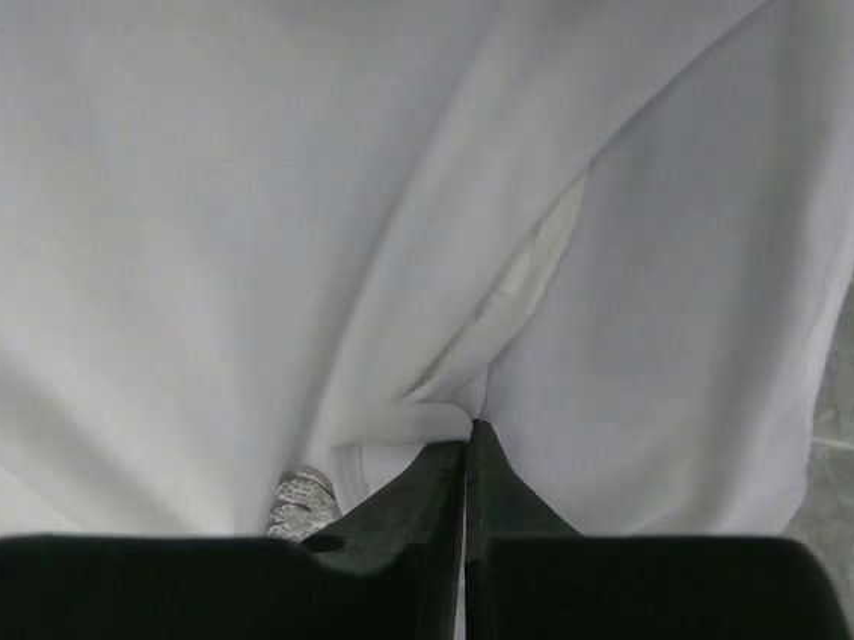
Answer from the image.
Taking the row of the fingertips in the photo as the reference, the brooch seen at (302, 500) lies below it.
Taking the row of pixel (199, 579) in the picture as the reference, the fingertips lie above it.
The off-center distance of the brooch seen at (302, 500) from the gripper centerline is 4.5 centimeters to the left.
